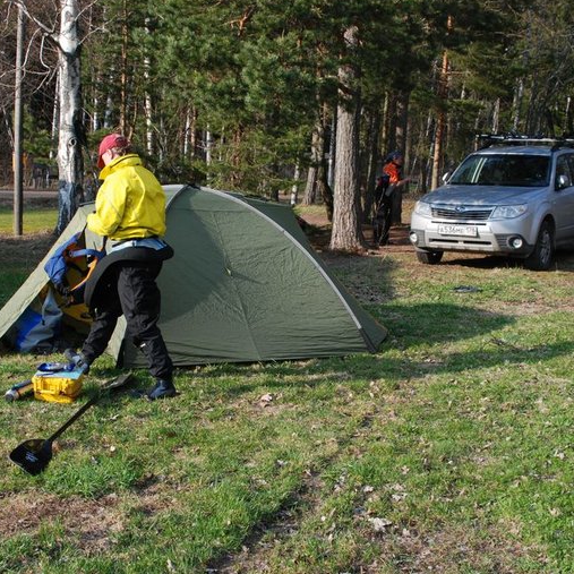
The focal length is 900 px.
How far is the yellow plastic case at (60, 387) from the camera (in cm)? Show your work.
Opposite edges: (32, 387), (82, 387)
Actual size ≈ 35.8 cm
Size in the image = 82 - 32 = 50 px
Distance from the camera = focal length · actual size / size in the image = 900 · 35.8 / 50 = 644.4 cm
